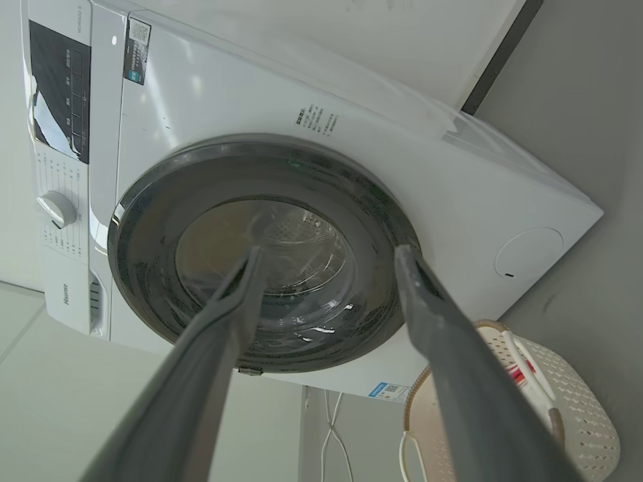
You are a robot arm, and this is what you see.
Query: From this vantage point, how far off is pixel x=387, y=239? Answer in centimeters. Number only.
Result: 47.2
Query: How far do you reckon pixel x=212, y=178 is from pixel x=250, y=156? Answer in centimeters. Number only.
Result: 6.1
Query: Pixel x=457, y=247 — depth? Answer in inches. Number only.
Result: 20.8
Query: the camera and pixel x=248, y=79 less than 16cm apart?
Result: No.
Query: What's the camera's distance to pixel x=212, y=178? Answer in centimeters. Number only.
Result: 41.5
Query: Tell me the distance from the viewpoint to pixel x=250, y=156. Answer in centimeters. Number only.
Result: 39.0
